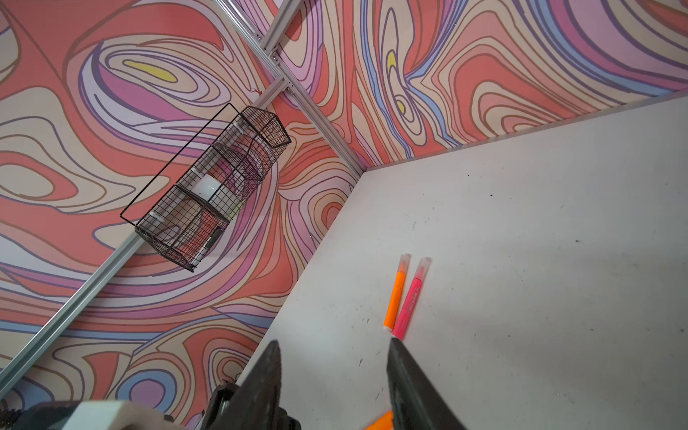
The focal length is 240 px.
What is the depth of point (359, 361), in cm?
39.8
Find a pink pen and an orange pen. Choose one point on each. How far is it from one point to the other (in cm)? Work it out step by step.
Pink pen: at (412, 297), depth: about 39.3 cm
Orange pen: at (390, 318), depth: about 39.7 cm
Difference in the image plane: about 4.8 cm
Depth difference = 39.7 - 39.3 = 0.4 cm
Straight-line distance = sqrt(difference in the image plane^2 + depth difference^2) = sqrt(4.8^2 + 0.4^2) = 4.8 cm
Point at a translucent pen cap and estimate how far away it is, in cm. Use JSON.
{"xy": [424, 264], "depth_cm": 42.0}
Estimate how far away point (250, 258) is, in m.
0.685
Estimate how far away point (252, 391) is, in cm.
6.9
